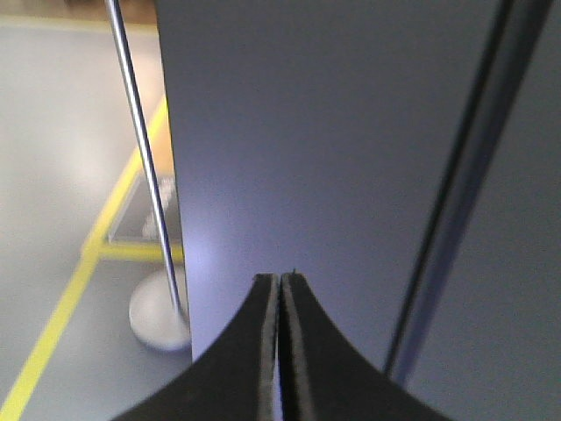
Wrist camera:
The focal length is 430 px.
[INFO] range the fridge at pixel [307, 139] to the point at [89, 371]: 106.7 cm.
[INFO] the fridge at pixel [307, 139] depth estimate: 50.5 cm.
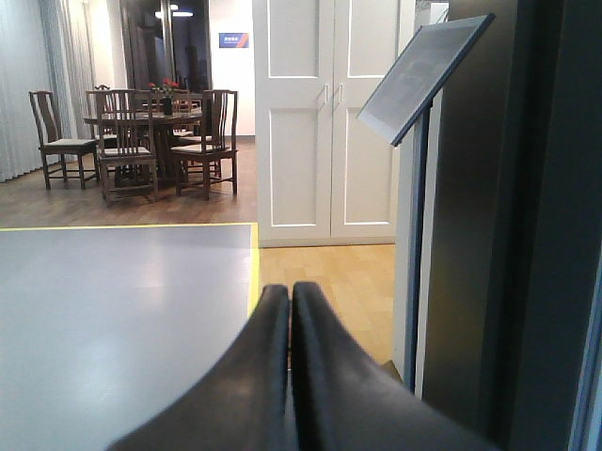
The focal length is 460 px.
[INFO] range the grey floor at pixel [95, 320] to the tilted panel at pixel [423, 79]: 190.4 cm.
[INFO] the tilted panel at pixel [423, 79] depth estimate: 68.7 cm.
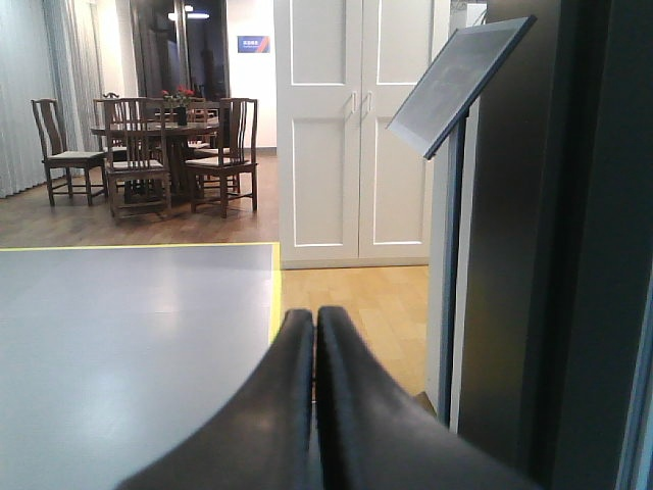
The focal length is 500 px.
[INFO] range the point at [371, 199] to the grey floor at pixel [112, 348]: 153.7 cm.
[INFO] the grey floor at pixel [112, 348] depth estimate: 209.6 cm.
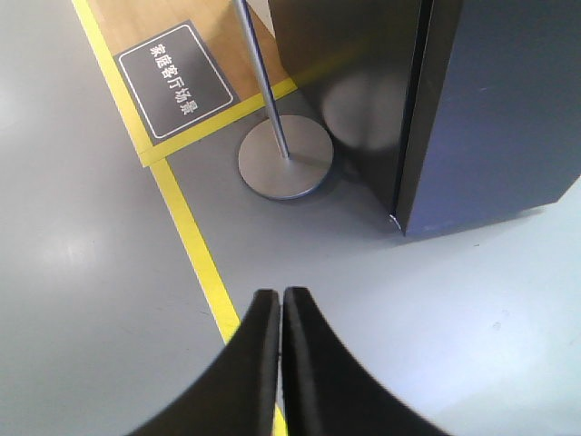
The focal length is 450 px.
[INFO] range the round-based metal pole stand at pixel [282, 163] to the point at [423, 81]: 61.8 cm.
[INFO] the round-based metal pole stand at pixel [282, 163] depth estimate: 121.8 cm.
